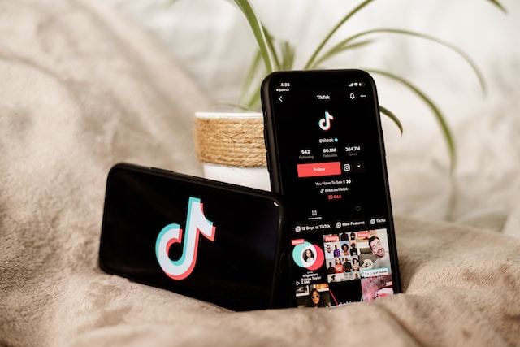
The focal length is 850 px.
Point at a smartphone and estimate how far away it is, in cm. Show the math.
Pixel: (331, 185)
Opposite edges: (312, 71), (349, 302)
Apparent size = √((349 − 312)² + (302 − 71)²) = 234 px
Physical size ≈ 14.3 cm
Depth = focal length × physical size ÷ apparent size = 850 × 14.3 ÷ 234 = 51.9 cm
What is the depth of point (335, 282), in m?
0.509
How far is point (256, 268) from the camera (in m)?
0.481
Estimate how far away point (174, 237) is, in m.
0.512
